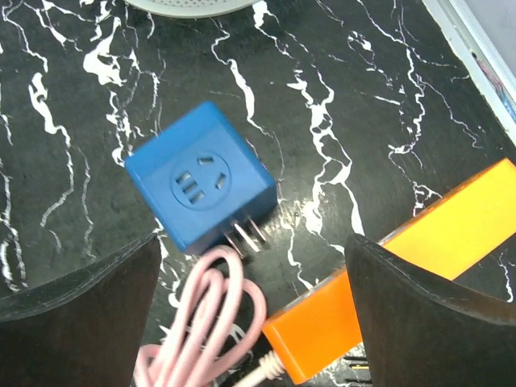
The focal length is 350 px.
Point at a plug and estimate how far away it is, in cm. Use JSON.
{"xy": [204, 181], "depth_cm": 17.6}
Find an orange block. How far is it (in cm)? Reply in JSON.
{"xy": [455, 231], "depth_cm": 17.1}
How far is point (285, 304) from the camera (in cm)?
21.8
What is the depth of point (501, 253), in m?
0.21
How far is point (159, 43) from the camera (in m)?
0.26
